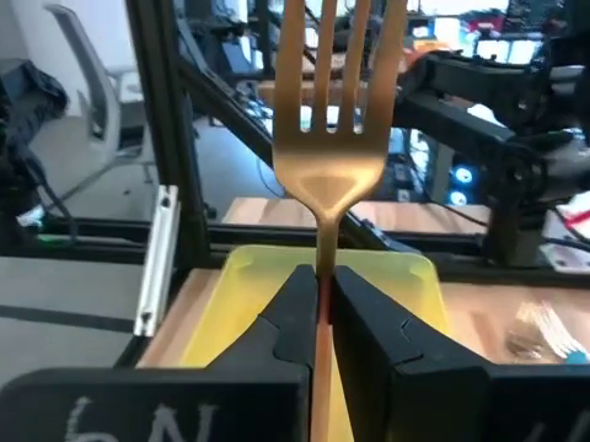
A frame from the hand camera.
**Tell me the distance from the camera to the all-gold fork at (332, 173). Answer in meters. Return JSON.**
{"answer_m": 0.101}

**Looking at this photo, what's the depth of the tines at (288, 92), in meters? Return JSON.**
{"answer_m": 0.098}

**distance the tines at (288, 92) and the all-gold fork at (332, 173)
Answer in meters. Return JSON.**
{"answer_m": 0.023}

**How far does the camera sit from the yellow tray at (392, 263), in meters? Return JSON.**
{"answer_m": 0.376}

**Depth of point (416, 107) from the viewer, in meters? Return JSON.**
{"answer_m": 0.492}

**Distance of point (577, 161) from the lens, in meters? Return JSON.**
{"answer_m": 0.368}

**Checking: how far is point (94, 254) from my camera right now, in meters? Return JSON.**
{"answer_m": 0.491}

